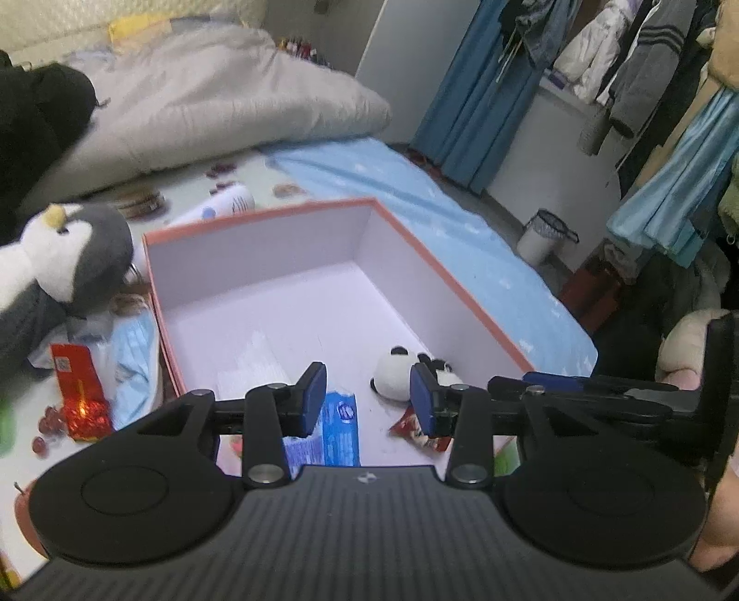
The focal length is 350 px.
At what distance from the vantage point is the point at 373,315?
0.474 m

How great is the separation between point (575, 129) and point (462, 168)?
815mm

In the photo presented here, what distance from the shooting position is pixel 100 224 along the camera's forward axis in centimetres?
30.1

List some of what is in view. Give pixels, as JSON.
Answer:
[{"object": "patterned bedsheet", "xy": [23, 467]}]

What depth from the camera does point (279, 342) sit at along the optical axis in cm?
40.0

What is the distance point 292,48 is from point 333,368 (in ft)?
6.192

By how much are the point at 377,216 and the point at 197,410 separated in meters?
0.413

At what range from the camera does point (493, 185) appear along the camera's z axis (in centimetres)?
220.6

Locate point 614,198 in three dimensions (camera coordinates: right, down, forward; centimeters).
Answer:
(141.4, -53.2, 156.7)

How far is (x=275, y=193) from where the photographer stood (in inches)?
23.39

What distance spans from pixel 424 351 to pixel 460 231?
33.7 cm

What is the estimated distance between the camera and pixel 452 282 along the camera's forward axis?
1.282 ft

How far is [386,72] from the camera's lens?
1.686 m

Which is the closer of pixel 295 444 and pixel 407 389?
pixel 295 444

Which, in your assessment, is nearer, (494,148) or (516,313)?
(516,313)

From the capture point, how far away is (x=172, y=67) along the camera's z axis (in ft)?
2.242

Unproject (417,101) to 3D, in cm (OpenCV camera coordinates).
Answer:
(32.5, -124.3, 202.5)
